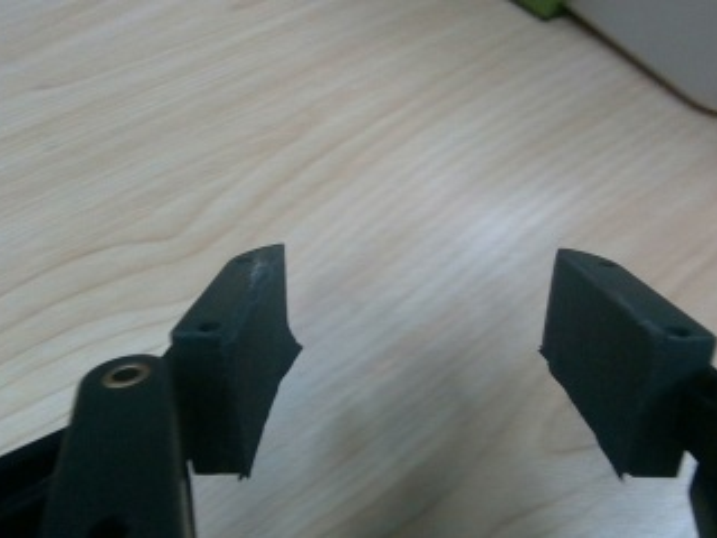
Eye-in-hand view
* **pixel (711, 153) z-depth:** 6 inches
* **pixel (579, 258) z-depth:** 4 inches
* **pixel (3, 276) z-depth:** 6 inches
